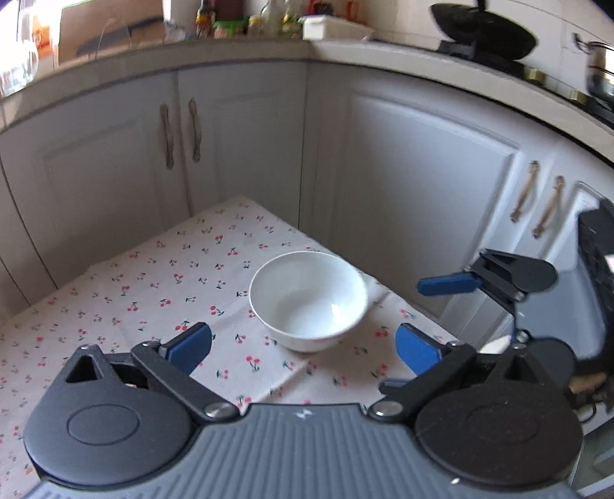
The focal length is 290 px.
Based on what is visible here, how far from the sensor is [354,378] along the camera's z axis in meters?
0.247

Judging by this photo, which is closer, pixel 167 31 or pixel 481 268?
pixel 481 268

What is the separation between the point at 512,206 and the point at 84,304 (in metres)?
0.748

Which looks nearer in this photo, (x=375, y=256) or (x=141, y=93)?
(x=141, y=93)

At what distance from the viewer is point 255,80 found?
0.566 metres

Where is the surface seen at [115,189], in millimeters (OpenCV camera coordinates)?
(-378, -136, 472)

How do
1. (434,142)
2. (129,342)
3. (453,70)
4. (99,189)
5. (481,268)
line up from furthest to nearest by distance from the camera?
(434,142) > (99,189) > (453,70) > (129,342) > (481,268)

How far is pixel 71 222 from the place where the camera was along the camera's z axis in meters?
0.421

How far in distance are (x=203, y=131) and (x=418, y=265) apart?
2.033ft

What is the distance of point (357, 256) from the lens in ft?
2.860

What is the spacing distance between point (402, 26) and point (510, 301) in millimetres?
1122

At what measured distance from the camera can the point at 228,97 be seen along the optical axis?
546 mm

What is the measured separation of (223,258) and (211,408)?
31.7 cm

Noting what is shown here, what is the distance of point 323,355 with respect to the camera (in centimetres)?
26.4

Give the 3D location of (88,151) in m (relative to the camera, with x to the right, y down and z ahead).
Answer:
(-0.397, -0.194, 0.389)

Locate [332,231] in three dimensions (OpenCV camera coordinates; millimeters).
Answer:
(89, -82, 897)

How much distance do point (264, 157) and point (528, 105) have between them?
632mm

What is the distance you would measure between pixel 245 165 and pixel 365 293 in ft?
1.800

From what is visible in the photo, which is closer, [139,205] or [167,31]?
[139,205]

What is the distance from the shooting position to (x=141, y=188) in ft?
1.699

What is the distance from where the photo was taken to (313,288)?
0.313 m

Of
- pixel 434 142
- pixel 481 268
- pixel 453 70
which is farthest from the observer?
pixel 434 142

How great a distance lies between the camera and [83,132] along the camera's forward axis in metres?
0.361
